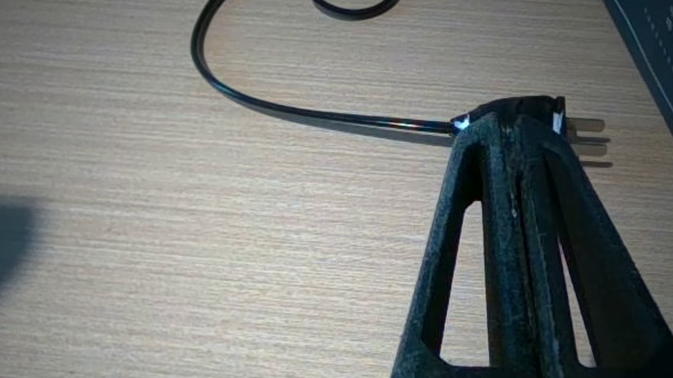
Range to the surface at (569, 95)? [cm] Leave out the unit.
29.8

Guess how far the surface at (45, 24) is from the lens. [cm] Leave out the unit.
36.0

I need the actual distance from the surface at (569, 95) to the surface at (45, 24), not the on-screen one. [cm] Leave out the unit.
24.1

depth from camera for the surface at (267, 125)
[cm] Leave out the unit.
30.6

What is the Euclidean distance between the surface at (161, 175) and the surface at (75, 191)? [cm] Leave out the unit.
3.2

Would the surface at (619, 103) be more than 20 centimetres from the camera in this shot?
yes

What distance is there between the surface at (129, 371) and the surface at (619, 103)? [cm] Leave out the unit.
21.0

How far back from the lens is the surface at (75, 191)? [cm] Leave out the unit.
29.4

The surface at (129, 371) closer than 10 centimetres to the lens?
no

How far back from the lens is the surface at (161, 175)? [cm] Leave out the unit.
29.5

